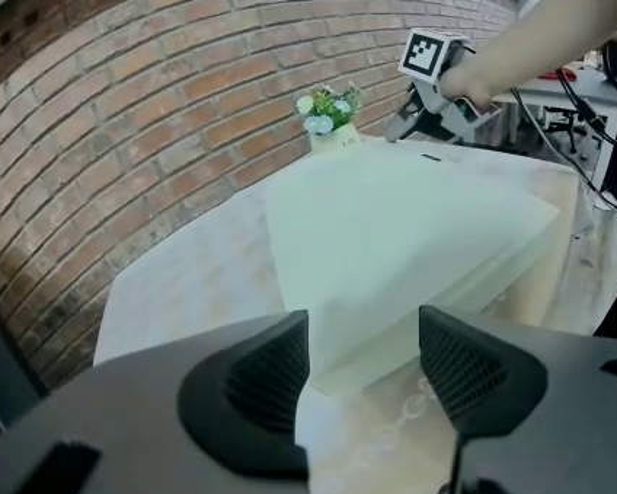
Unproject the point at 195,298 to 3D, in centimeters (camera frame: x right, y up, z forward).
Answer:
(-17.6, -8.1, 34.3)

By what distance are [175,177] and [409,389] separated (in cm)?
57.7

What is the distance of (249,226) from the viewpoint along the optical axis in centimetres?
43.2

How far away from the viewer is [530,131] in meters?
1.308

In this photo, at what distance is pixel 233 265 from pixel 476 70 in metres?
0.455

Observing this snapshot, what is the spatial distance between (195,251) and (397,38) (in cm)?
92.0

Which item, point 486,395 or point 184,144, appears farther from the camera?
point 184,144

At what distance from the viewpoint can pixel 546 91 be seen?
408 mm

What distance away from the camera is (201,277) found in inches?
14.75

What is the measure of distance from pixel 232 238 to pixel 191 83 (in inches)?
14.08

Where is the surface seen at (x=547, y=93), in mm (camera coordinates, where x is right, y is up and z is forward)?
(945, 594, 411)

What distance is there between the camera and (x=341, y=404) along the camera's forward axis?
165 millimetres

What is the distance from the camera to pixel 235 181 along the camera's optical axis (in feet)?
1.813

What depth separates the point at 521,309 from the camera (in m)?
0.135

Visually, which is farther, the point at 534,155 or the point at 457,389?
the point at 534,155

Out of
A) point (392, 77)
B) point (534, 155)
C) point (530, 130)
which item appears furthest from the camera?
point (530, 130)

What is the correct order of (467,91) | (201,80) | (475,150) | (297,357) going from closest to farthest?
(297,357) < (467,91) < (475,150) < (201,80)

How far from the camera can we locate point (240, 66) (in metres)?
0.423

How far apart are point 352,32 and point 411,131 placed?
0.497m

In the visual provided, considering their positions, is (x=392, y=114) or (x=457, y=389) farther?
(x=392, y=114)

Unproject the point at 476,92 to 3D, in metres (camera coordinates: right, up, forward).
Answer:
(0.212, 0.198, 0.185)

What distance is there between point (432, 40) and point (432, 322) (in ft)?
1.053

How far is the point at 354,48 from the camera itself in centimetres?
49.9
